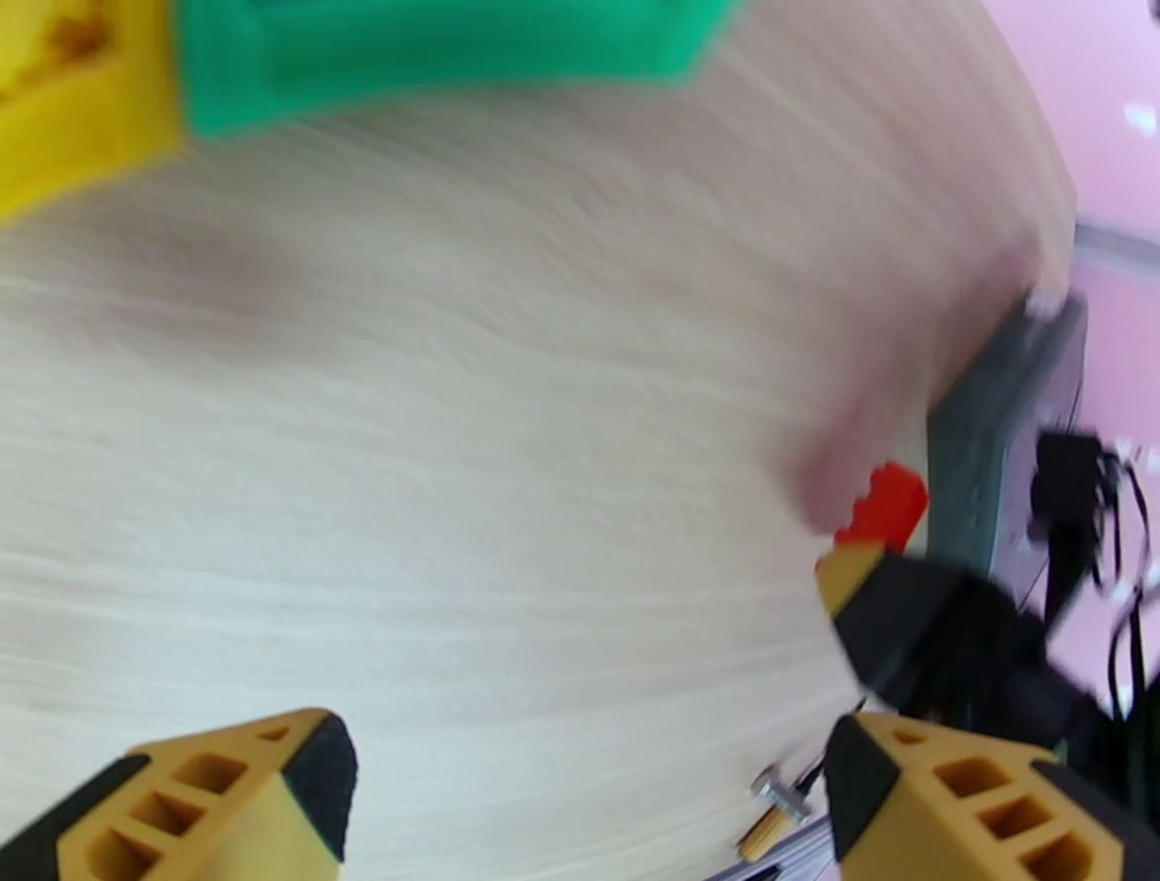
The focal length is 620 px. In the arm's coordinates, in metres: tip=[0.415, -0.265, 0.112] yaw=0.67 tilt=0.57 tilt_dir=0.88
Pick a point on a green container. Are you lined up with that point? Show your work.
Green container: at (263, 63)
Going straight down, the gripper lands at: (403, 512)
Error right in the image ≈ -0.035 m
Error up in the image ≈ 0.113 m
Image right, in the arm's axes = (cos(yaw), sin(yaw)) = (cos(0.67), sin(0.67)) = (0.784, 0.621)
Image up, in the arm's axes = (-sin(yaw), cos(yaw)) = (-0.621, 0.784)
Move = error right × image right + error up × image up = -0.035 × (0.784, 0.621) + 0.113 × (-0.621, 0.784) = (-0.098, 0.067) m
Target = tip + move = (0.415, -0.265) + (-0.098, 0.067) = (0.317, -0.198) m
Distance to move = √((-0.098)² + 0.067²) = 0.119 m
Lined up (within 0.02 m)? 0.119 ≥ 0.02, so no
